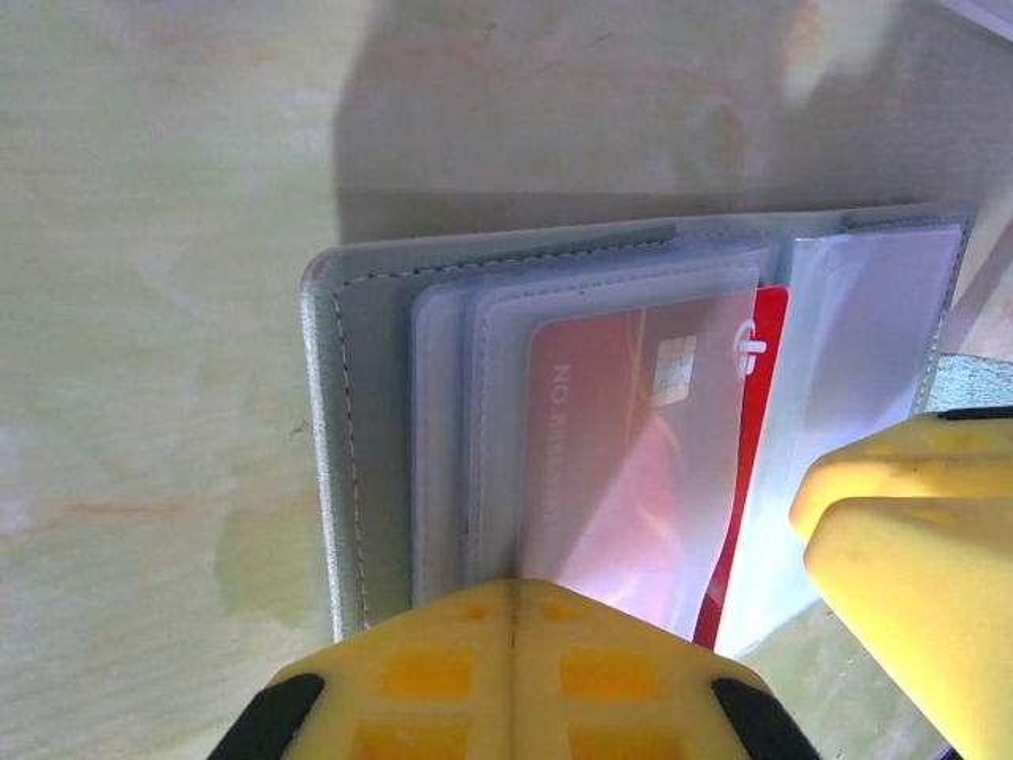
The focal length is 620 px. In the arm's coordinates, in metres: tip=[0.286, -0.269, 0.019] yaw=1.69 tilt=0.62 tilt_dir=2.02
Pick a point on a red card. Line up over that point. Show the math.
Red card: pixel (633, 459)
Spot straight below the gripper: (513, 574)
Offset right in the image ≈ 0.020 m
Offset up in the image ≈ 0.016 m
Image right, in the arm's axes = (cos(yaw), sin(yaw)) = (cos(1.69), sin(1.69)) = (-0.119, 0.993)
Image up, in the arm's axes = (-sin(yaw), cos(yaw)) = (-0.993, -0.119)
Move = offset right · image right + offset up · image up = 0.020 · (-0.119, 0.993) + 0.016 · (-0.993, -0.119) = (-0.018, 0.018) m
New position = tip + move = (0.286, -0.269) + (-0.018, 0.018) = (0.268, -0.251) m
Length of the move = √((-0.018)² + 0.018²) = 0.025 m
Lined up before the move (within 0.02 m)? 0.025 ≥ 0.02, so no
